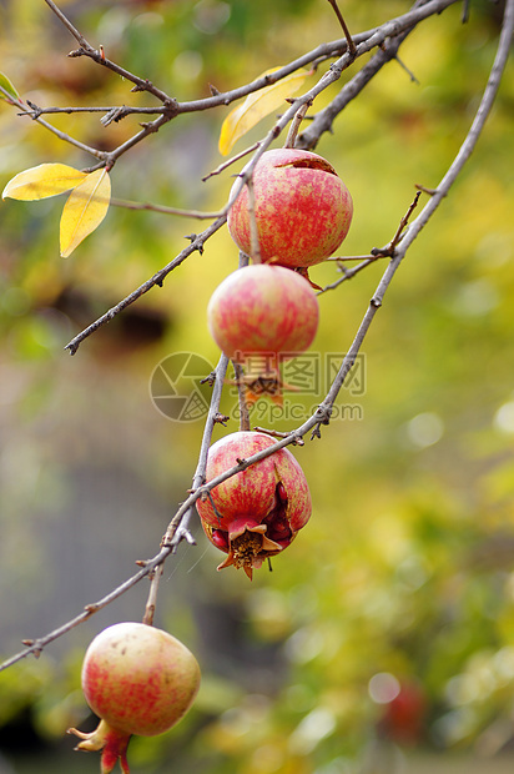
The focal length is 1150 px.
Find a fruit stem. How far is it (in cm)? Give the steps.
Position in the image: (253, 224)
Opposite edges: (250, 177), (256, 262)
Apparent span = sqrt((256 - 250)**2 + (262 - 177)**2) = 85 px
True span ~ 4.7 cm
Distance from the camera = focal length * true span / apparent span = 1150 * 4.7 / 85 = 63.6 cm
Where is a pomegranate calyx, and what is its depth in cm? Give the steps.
Position in the image: (250, 549)
Opposite edges: (217, 568), (268, 538)
Apparent span = sqrt((268 - 217)**2 + (568 - 538)**2) = 59 px
True span ~ 3.8 cm
Distance from the camera = focal length * true span / apparent span = 1150 * 3.8 / 59 = 74.1 cm
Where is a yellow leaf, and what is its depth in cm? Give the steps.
Position in the image: (257, 107)
Opposite edges: (218, 144), (302, 69)
Apparent span = sqrt((302 - 218)**2 + (144 - 69)**2) = 113 px
True span ~ 7.6 cm
Distance from the camera = focal length * true span / apparent span = 1150 * 7.6 / 113 = 77.3 cm
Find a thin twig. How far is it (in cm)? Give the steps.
Position in the image: (147, 285)
Opposite edges: (65, 348), (226, 219)
Apparent span = sqrt((226 - 65)**2 + (348 - 219)**2) = 206 px
True span ~ 12.8 cm
Distance from the camera = focal length * true span / apparent span = 1150 * 12.8 / 206 = 71.5 cm
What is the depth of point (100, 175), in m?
0.731
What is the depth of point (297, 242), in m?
0.719
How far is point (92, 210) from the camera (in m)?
0.737
